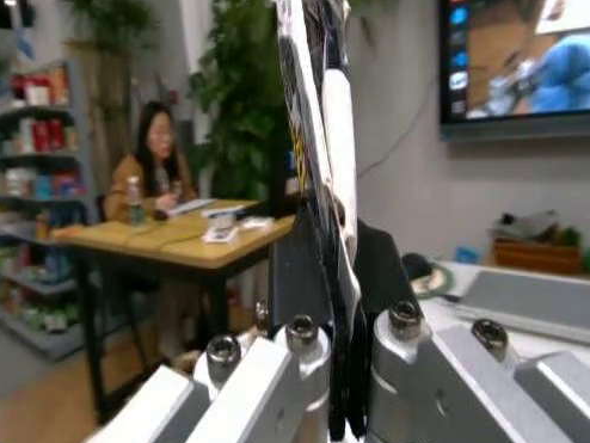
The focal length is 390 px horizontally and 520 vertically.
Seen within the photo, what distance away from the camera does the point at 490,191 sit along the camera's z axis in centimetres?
232.7

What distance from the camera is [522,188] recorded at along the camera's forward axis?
2.232m

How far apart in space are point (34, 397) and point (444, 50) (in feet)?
9.095

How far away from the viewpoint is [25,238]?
257.9 cm

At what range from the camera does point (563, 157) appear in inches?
82.84

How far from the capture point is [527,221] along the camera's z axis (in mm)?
1967

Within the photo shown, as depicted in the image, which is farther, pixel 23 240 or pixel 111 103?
pixel 111 103

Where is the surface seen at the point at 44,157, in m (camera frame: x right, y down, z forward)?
(-1.735, -0.335, 2.605)

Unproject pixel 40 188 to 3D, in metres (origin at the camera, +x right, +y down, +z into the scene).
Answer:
(-1.714, -0.168, 2.524)

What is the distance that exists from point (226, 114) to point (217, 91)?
0.136 m

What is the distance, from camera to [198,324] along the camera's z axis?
2.345m

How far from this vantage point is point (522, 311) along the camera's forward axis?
0.650m

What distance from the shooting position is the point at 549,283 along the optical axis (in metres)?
0.737

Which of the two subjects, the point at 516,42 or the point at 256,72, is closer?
the point at 516,42

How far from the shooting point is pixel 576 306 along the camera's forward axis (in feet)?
2.148

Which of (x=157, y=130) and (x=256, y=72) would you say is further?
(x=256, y=72)

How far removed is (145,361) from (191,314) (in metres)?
0.326

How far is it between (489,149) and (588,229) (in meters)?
0.582

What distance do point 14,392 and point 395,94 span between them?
2.691m

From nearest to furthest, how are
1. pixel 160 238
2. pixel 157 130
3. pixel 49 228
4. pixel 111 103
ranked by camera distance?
pixel 160 238 < pixel 157 130 < pixel 49 228 < pixel 111 103

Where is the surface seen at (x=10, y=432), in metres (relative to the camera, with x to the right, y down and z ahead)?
(-1.412, 0.786, 1.849)

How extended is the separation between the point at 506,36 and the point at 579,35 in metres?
0.315

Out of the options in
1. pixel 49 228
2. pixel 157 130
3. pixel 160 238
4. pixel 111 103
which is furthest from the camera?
pixel 111 103
